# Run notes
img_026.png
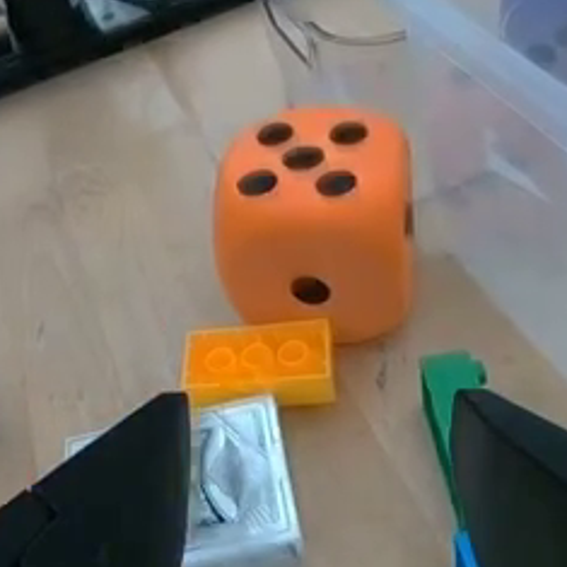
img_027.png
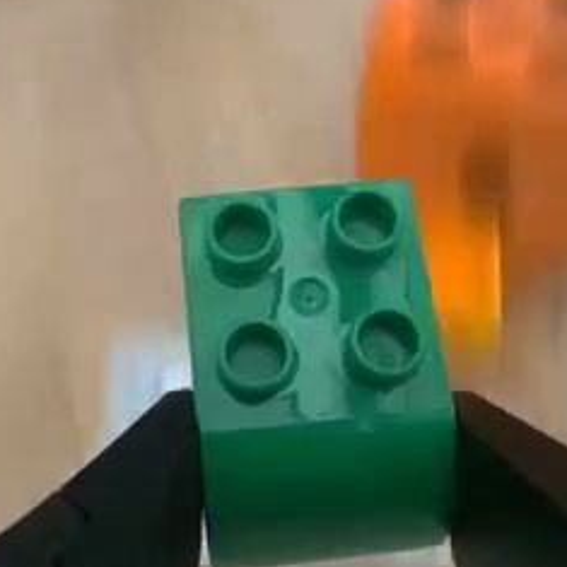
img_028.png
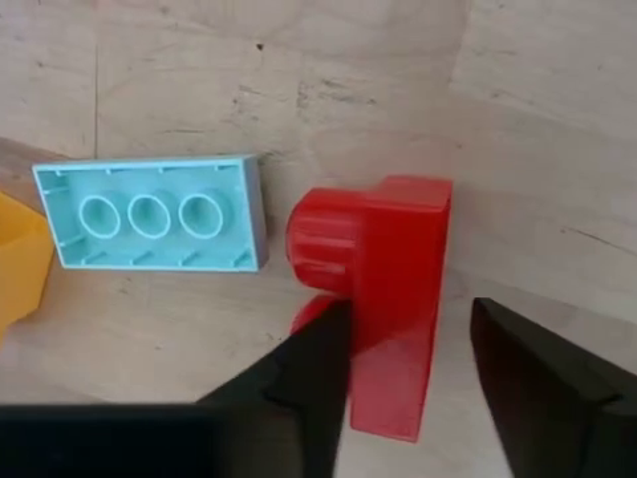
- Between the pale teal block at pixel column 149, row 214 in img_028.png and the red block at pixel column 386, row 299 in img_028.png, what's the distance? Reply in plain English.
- The pale teal block at pixel column 149, row 214 in img_028.png and the red block at pixel column 386, row 299 in img_028.png are 7.3 cm apart.
